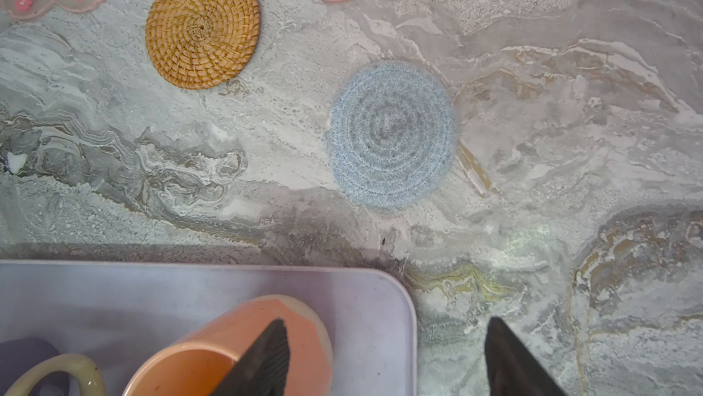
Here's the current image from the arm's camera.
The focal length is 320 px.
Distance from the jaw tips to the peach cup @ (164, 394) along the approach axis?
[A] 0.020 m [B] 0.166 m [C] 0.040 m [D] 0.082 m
C
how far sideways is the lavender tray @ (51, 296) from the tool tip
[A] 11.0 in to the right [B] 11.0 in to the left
B
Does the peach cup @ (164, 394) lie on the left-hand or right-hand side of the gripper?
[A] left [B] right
A
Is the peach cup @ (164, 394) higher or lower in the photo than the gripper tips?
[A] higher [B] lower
B
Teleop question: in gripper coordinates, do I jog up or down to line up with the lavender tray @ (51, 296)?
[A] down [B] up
A
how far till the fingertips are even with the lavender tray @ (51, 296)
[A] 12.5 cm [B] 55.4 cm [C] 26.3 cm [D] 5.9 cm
A
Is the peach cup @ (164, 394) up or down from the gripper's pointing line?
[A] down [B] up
A
